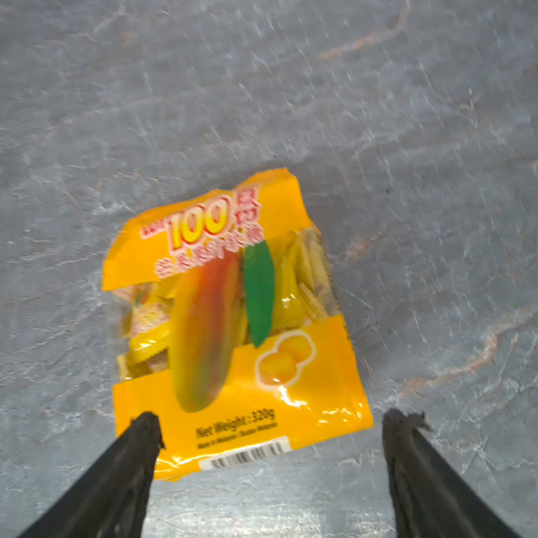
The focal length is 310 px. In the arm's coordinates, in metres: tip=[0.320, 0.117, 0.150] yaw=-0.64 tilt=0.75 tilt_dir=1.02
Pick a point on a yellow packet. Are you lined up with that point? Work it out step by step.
Yellow packet: pixel (245, 402)
Going straight down, the gripper lands at: (276, 395)
Error right in the image ≈ -0.016 m
Error up in the image ≈ -0.003 m
Image right, in the arm's axes = (cos(yaw), sin(yaw)) = (cos(-0.64), sin(-0.64)) = (0.802, -0.597)
Image up, in the arm's axes = (-sin(yaw), cos(yaw)) = (0.597, 0.802)
Move = error right × image right + error up × image up = -0.016 × (0.802, -0.597) + (-0.003) × (0.597, 0.802) = (-0.015, 0.007) m
New position = tip + move = (0.320, 0.117) + (-0.015, 0.007) = (0.305, 0.124) m
Length of the move = √((-0.015)² + 0.007²) = 0.017 m
Lined up (within 0.02 m)? 0.017 < 0.02, so yes
